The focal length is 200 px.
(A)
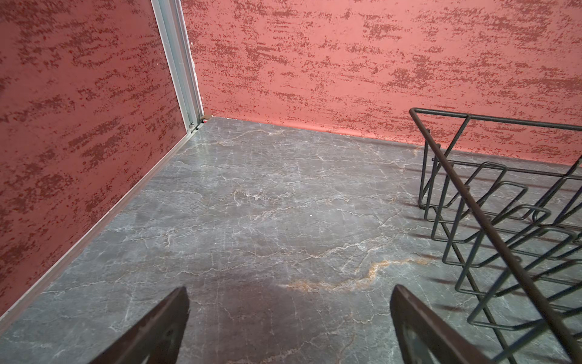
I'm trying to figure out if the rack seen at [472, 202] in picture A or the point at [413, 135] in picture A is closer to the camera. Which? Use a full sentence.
The nearer to the camera, of the rack seen at [472, 202] in picture A and the point at [413, 135] in picture A, is the rack seen at [472, 202] in picture A.
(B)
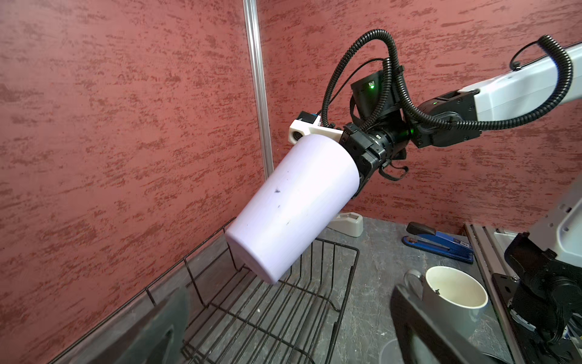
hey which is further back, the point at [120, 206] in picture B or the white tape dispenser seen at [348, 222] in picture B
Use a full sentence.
Of the pair the point at [120, 206] in picture B and the white tape dispenser seen at [348, 222] in picture B, the one farther out is the white tape dispenser seen at [348, 222] in picture B.
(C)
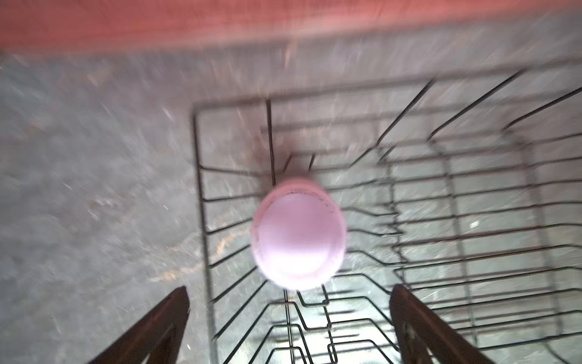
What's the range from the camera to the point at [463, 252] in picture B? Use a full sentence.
The distance between the lens and the point at [463, 252] in picture B is 20.0 inches.
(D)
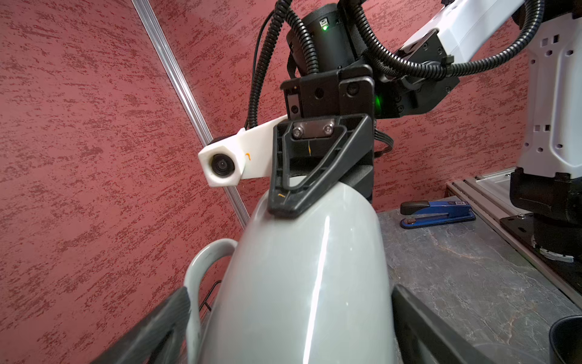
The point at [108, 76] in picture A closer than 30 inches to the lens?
Yes
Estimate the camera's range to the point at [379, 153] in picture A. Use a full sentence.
The point at [379, 153] in picture A sits 14.8 inches from the camera.
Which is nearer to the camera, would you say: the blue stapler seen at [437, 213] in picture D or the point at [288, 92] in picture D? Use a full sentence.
Comparing how far the blue stapler seen at [437, 213] in picture D and the point at [288, 92] in picture D are from the camera, the nearer is the point at [288, 92] in picture D.
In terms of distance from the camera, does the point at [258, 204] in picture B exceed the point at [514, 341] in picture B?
No
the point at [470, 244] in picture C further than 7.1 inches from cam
Yes
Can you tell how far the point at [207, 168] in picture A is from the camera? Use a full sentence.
Seen from the camera, the point at [207, 168] in picture A lies at a depth of 12.6 inches.
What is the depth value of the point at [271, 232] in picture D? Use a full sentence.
The camera depth at the point at [271, 232] in picture D is 3.4 inches.
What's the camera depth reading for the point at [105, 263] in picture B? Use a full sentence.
From where the picture was taken, the point at [105, 263] in picture B is about 17.6 inches away.
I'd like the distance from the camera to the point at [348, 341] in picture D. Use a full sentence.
From the lens, the point at [348, 341] in picture D is about 2.3 inches away.
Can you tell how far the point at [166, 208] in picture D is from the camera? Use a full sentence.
From where the picture was taken, the point at [166, 208] in picture D is about 22.2 inches away.
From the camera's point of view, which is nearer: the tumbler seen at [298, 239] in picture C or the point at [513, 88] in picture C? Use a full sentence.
The tumbler seen at [298, 239] in picture C and the point at [513, 88] in picture C differ in depth, and the closer of them is the tumbler seen at [298, 239] in picture C.
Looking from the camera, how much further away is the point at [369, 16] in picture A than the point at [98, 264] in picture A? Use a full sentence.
Taking the point at [98, 264] in picture A as the reference, the point at [369, 16] in picture A is farther away by 4.7 inches.
